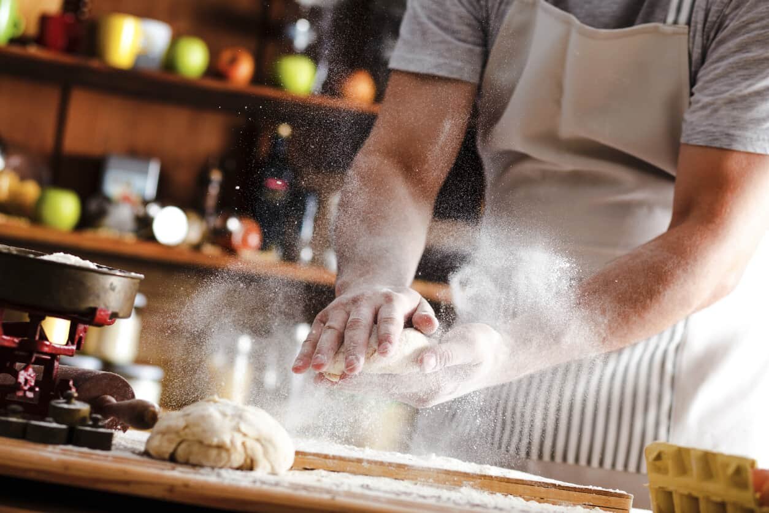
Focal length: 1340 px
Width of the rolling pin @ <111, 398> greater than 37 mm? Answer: Yes.
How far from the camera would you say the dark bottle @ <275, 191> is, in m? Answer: ~2.818 m.
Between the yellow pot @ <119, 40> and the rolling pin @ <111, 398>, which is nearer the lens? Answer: The rolling pin.
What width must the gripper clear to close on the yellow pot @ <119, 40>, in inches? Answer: ~3.5 in.
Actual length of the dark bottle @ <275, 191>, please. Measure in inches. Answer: ~10.5 in.
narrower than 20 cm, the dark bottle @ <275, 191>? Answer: Yes.
